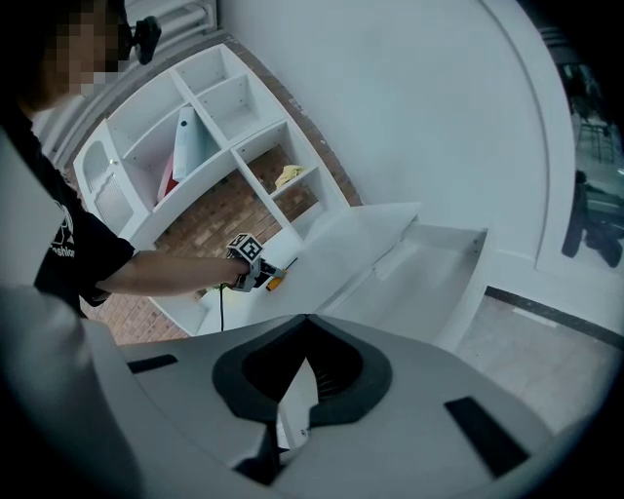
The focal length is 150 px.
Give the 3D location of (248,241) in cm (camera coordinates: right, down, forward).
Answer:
(-17.3, -1.0, 39.3)

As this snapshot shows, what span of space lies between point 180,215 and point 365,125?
1099 millimetres

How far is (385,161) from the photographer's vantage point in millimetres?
646

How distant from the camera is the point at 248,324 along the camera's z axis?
0.398 metres

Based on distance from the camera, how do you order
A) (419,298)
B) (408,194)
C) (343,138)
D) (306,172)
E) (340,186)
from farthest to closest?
(340,186), (343,138), (408,194), (306,172), (419,298)

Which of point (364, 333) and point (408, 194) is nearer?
point (364, 333)

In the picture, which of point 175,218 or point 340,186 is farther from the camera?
point 340,186

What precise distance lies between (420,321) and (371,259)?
0.177 meters

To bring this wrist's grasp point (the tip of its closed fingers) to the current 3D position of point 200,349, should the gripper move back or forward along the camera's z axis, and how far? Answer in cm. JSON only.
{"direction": "back", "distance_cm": 5.8}

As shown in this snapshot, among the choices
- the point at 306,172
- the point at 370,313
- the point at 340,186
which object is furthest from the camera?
the point at 340,186

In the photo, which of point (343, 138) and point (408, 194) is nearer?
point (408, 194)

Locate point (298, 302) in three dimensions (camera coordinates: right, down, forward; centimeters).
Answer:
(-2.8, 14.6, 35.5)

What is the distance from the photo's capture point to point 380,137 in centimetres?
56.7

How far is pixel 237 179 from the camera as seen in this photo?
756mm

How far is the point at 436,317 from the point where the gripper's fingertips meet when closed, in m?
0.317

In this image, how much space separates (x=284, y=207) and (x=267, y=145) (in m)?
0.364

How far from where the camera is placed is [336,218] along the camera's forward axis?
67.2 centimetres

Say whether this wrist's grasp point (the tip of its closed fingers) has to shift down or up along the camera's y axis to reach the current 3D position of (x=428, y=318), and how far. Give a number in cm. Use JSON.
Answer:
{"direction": "down", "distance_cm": 10.4}

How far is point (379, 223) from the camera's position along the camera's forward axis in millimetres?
424

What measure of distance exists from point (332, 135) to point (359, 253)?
84.3 cm

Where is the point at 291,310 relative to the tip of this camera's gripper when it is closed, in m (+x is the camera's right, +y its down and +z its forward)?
(-0.040, 0.110, 0.238)

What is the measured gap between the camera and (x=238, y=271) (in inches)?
14.94

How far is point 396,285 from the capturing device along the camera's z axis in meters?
0.365

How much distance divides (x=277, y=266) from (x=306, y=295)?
11.43 inches

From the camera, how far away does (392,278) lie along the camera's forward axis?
0.390 metres

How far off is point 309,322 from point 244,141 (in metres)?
0.657

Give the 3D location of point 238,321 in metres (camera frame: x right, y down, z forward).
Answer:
(-0.245, 0.263, 0.442)
